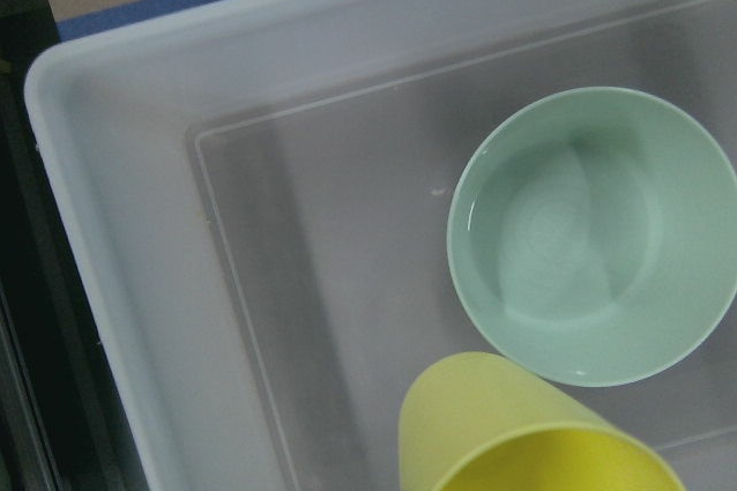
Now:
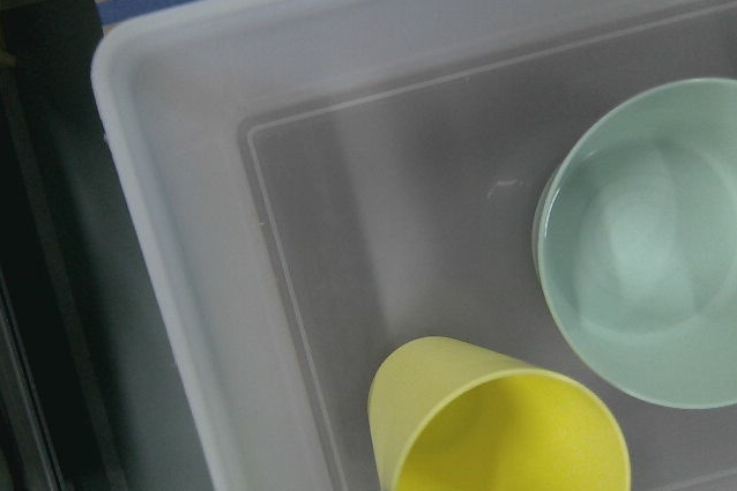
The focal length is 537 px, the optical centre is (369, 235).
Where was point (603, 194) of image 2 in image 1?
[523, 192]
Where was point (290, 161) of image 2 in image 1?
[235, 164]
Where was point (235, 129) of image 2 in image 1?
[184, 136]
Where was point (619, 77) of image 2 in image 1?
[536, 85]
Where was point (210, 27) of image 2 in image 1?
[128, 50]
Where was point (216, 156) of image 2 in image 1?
[167, 160]
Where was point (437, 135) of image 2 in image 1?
[369, 139]
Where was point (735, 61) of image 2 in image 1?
[644, 68]
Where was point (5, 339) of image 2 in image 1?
[1, 339]
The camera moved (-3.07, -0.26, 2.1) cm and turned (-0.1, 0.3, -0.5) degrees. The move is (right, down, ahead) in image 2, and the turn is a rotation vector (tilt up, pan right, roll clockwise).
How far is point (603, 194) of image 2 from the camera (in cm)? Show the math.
Match in image 1: (523, 192)
Lens distortion: small
Without the rotation = (523, 192) rotated by (0.1, -0.3, 0.5) degrees = (520, 192)
Shift in x = 520 − 603 = -83 px
Pixels from centre = 520 − 369 = 151 px
Depth = (focal length × move right − pixels from centre × move ahead) ÷ shift = (537 × (-3.07) − 151 × 2.1) ÷ (-83) = (-1648.59 − 317.1) ÷ (-83) = -1965.69 ÷ (-83) = 23.7 cm
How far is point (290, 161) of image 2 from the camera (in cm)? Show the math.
Match in image 1: (235, 164)
Lens distortion: small
Without the rotation = (235, 164) rotated by (0.1, -0.3, 0.5) degrees = (233, 162)
Shift in x = 233 − 290 = -57 px
Pixels from centre = 233 − 369 = -136 px
Depth = (focal length × move right − pixels from centre × move ahead) ÷ shift = (537 × (-3.07) − (-136) × 2.1) ÷ (-57) = (-1648.59 − (-285.6)) ÷ (-57) = -1362.99 ÷ (-57) = 23.9 cm
